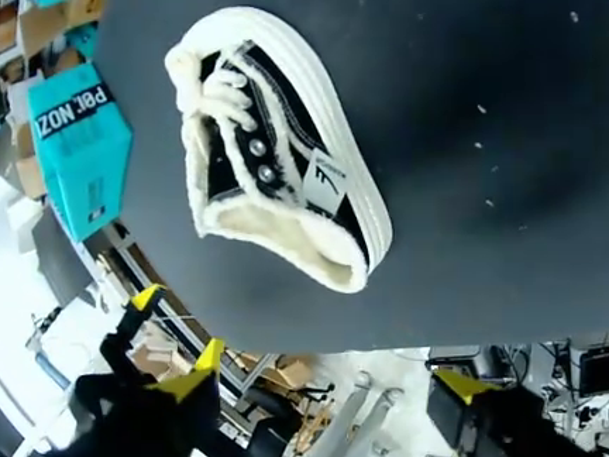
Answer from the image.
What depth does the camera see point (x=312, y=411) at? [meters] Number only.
2.611

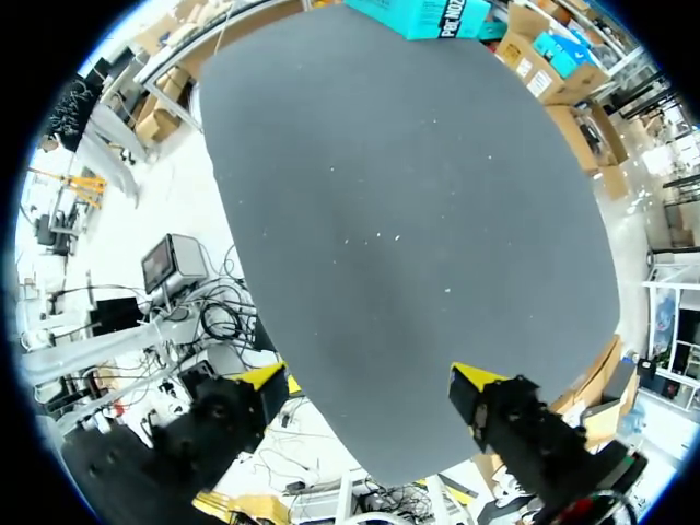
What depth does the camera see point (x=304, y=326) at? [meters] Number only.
0.297

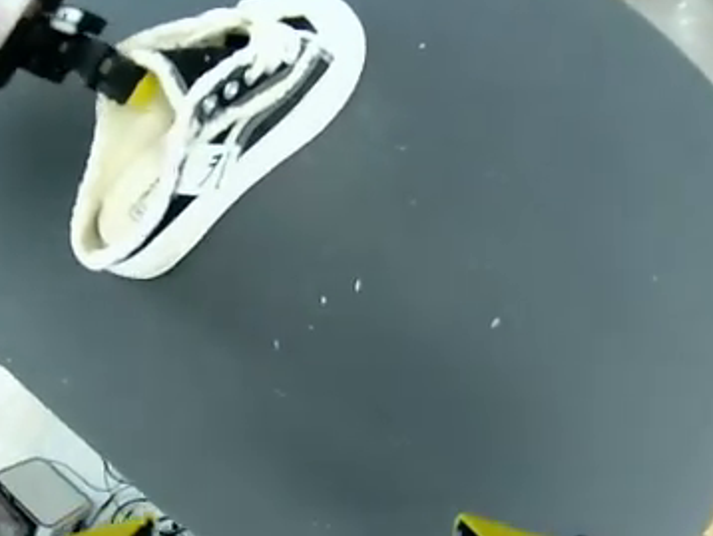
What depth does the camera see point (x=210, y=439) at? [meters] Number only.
0.257

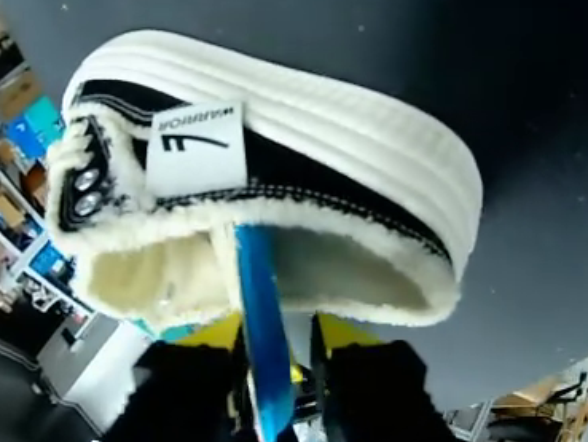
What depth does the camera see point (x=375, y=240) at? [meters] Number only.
0.090

